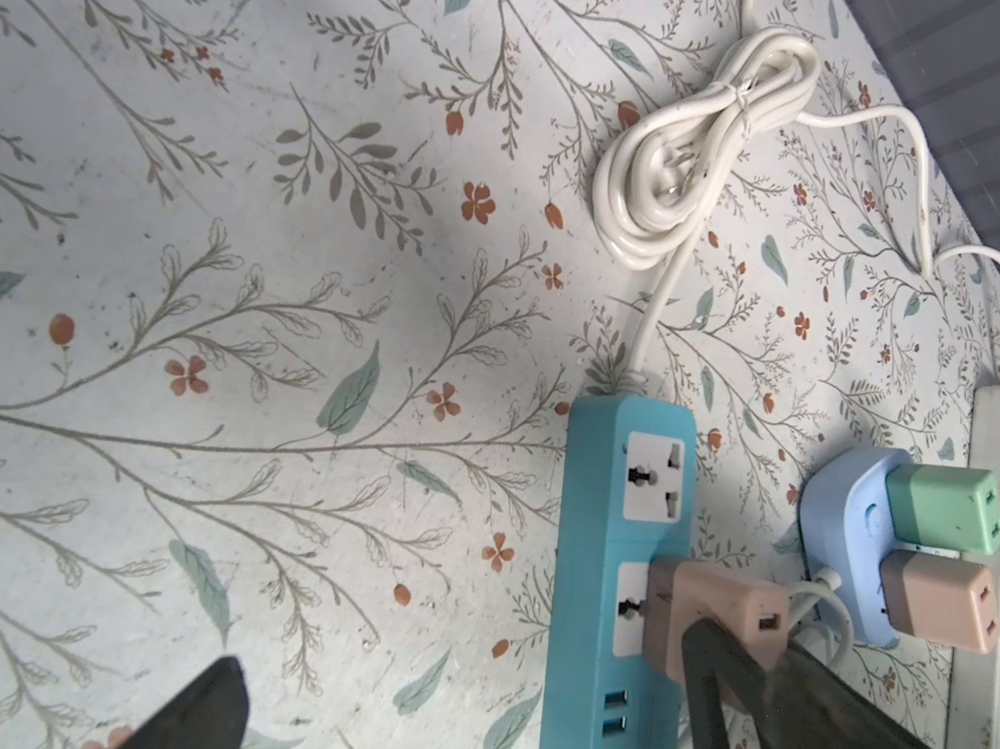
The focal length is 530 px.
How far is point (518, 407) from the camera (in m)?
0.228
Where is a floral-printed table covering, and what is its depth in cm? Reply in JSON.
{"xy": [192, 301], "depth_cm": 16.8}
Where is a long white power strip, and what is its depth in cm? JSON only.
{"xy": [987, 746], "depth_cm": 38.9}
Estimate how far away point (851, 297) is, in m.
0.374
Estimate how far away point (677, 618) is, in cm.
20.1
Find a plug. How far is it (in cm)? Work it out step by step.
Pixel: (940, 591)
Opposite edges: (929, 640), (951, 558)
Size in the image = √((951 − 929)² + (640 − 558)²) = 85 px
Physical size ≈ 4.3 cm
Distance = focal length × physical size ÷ size in the image = 530 × 4.3 ÷ 85 = 26.8 cm
